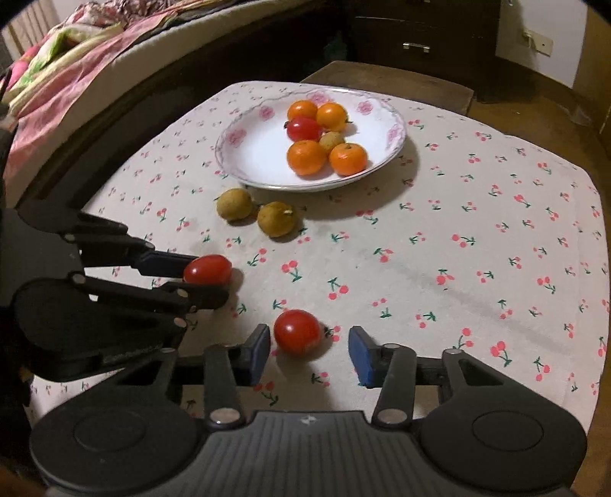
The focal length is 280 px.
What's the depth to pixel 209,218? about 25.1 cm
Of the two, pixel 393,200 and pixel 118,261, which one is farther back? pixel 393,200
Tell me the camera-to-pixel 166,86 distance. about 37.5 cm
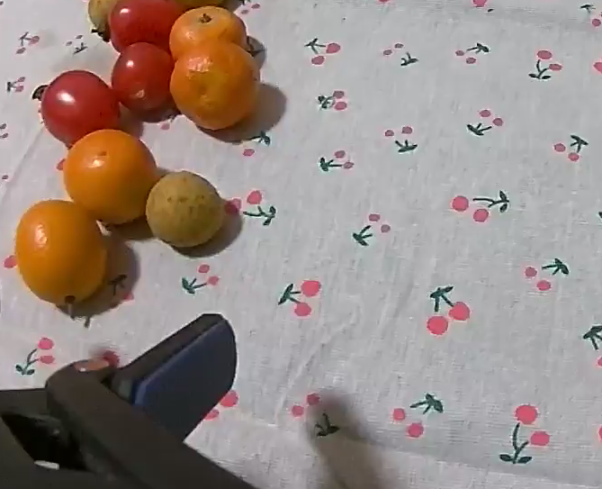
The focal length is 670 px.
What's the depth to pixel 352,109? about 25.8 cm
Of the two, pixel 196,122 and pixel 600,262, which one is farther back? pixel 196,122
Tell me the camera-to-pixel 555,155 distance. about 23.0 cm
